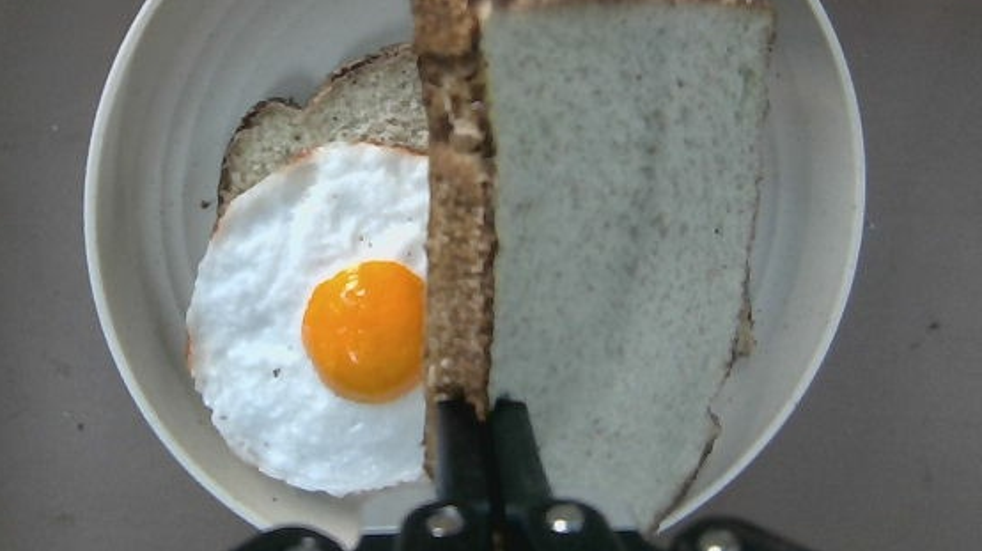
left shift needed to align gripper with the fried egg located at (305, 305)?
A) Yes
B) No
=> A
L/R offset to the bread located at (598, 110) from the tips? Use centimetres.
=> 2.0 centimetres to the right.
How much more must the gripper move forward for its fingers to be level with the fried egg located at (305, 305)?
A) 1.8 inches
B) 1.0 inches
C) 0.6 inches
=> A
